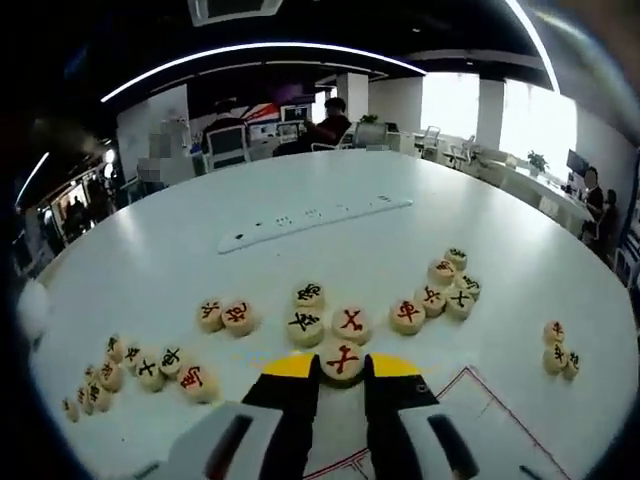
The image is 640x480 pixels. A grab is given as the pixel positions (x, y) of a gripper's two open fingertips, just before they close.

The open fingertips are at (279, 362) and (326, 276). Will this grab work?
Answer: Yes

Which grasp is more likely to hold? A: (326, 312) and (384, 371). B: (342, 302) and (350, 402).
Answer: B

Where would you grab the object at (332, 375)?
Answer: [[307, 389], [377, 309]]

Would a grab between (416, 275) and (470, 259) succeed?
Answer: Yes

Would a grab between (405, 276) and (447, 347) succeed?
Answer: Yes

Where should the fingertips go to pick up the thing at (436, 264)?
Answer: [[402, 292], [483, 294]]

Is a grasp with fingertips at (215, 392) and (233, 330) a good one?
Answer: No

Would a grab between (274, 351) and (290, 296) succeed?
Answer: No

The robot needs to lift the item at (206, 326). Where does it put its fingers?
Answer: [[216, 343], [235, 293]]

